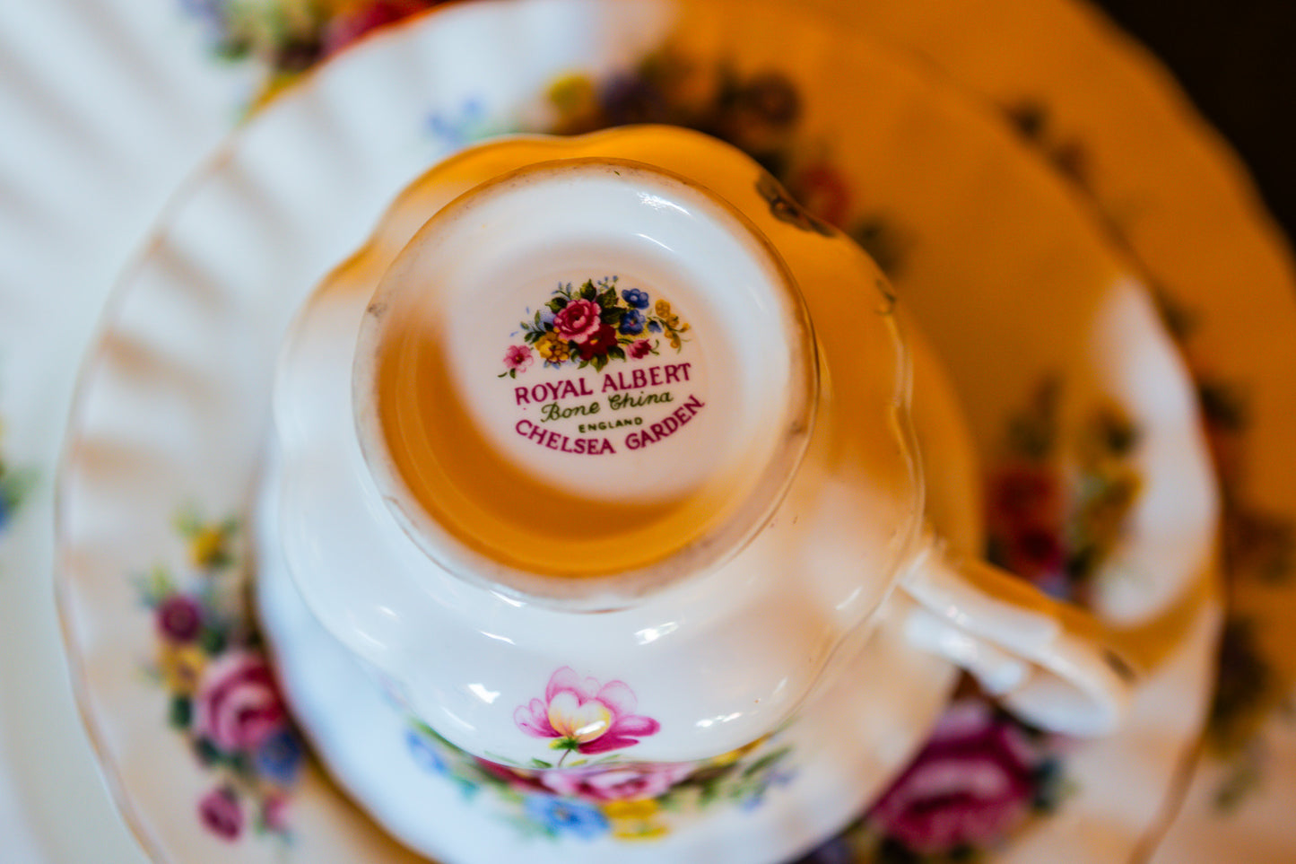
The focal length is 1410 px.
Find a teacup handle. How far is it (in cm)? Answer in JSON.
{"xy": [1018, 643], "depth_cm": 15.8}
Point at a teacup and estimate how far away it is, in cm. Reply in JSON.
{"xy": [643, 477], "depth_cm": 14.5}
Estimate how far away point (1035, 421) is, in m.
0.206
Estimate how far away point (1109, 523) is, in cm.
20.0
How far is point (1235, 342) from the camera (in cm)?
21.8
